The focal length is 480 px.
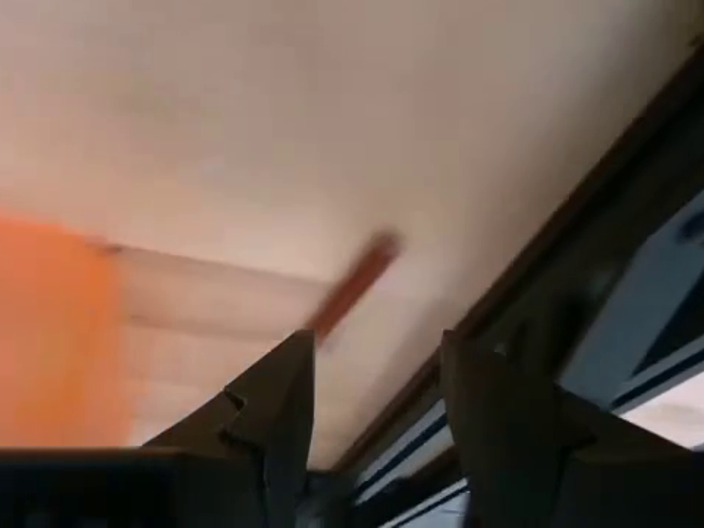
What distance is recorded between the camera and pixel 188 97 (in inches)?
3.61

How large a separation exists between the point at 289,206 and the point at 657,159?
79 mm

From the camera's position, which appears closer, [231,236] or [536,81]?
[536,81]

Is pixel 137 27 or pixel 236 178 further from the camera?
pixel 236 178

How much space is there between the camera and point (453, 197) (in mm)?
111

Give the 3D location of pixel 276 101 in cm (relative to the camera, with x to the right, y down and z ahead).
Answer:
(-1.5, -3.2, 9.3)

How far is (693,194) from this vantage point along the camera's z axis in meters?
0.09

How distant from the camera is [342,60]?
8.6 centimetres

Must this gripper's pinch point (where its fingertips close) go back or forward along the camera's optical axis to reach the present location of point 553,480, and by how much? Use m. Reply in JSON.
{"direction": "back", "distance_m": 0.046}

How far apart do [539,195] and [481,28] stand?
4.4cm

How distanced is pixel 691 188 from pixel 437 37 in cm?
5.8

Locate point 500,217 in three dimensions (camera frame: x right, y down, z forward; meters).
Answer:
(0.036, -0.011, 0.116)

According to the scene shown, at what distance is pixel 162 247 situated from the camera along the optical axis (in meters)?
0.12

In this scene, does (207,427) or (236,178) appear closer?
(207,427)

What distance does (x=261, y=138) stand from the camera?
99 mm

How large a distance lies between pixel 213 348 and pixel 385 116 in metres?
0.10

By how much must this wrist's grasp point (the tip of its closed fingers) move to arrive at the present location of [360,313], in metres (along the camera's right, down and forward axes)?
(-0.005, -0.004, 0.037)

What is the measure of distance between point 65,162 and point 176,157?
0.03 meters

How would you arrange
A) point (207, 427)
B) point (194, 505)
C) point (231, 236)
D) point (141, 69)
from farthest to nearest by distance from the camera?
point (231, 236) > point (141, 69) > point (207, 427) > point (194, 505)

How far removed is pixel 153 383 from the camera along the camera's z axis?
0.599 feet

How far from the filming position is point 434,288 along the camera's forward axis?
0.14 metres

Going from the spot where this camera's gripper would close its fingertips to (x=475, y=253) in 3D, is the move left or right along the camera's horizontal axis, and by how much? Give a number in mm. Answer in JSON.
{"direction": "right", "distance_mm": 25}

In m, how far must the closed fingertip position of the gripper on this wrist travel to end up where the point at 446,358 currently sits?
0.01

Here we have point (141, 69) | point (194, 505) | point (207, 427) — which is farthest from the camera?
point (141, 69)

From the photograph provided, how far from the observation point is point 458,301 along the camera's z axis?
14.1 cm

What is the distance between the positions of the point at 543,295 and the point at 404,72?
72 mm

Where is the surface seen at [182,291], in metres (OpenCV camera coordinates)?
(-0.050, 0.008, 0.138)
